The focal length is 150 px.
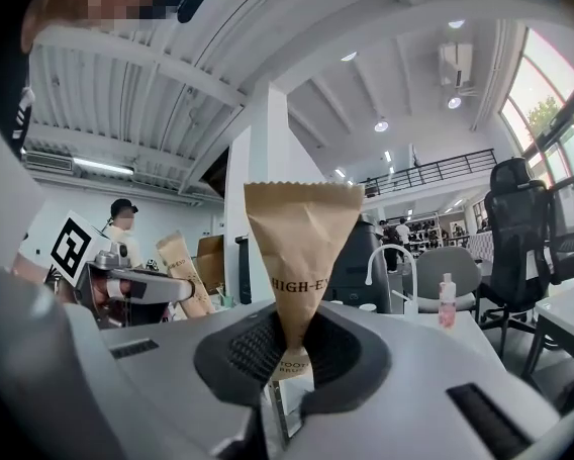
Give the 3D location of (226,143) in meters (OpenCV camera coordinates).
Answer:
(-0.884, -1.241, 1.951)

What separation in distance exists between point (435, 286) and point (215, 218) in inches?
182.20

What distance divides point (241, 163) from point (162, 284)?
83.61 inches

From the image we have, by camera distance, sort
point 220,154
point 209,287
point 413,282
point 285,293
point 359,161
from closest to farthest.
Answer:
point 285,293, point 413,282, point 209,287, point 220,154, point 359,161

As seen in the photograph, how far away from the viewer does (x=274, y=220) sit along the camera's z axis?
65 millimetres

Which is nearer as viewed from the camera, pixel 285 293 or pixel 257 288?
pixel 285 293

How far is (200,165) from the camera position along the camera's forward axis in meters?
2.417

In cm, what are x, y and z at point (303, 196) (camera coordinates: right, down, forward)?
(0.7, -1.4, 6.3)

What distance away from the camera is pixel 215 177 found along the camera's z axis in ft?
9.351

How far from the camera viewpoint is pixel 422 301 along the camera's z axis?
65.6 cm

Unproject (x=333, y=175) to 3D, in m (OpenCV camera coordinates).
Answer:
(2.212, -2.594, 6.749)

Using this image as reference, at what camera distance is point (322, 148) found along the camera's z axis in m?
6.389

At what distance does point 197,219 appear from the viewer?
12.725 feet

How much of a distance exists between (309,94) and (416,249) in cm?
667.8

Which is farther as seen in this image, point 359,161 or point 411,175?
point 359,161

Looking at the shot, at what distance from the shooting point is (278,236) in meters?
0.065

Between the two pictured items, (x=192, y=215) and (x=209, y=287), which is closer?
(x=209, y=287)

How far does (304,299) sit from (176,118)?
106.22 inches

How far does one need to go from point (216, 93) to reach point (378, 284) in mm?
2202

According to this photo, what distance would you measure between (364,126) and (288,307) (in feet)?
23.176

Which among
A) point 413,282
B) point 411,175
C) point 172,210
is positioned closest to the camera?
point 413,282

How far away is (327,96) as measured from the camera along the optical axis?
13.048ft

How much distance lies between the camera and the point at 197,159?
7.469ft
